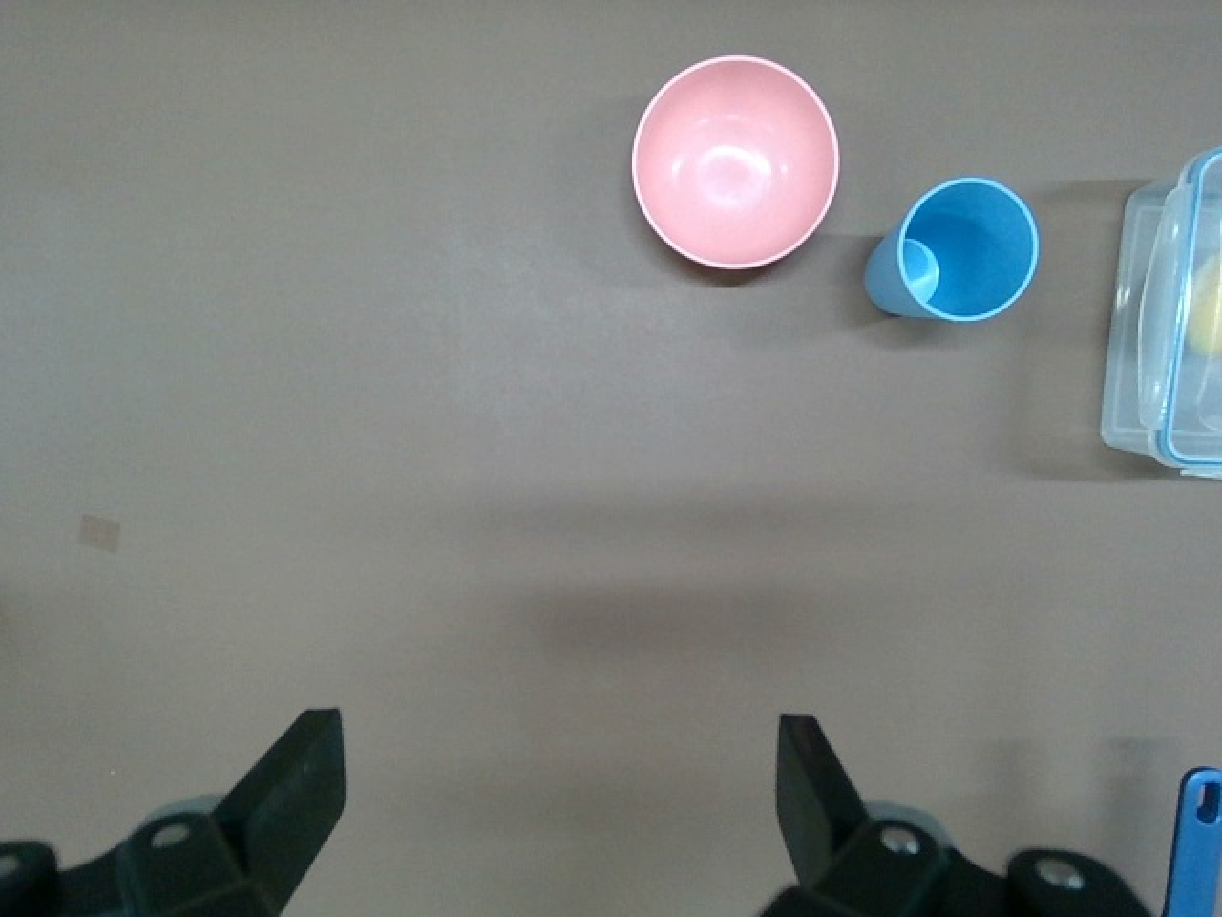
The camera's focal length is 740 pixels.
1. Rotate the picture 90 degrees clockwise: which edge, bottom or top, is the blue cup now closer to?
bottom
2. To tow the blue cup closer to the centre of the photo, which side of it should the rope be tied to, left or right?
left
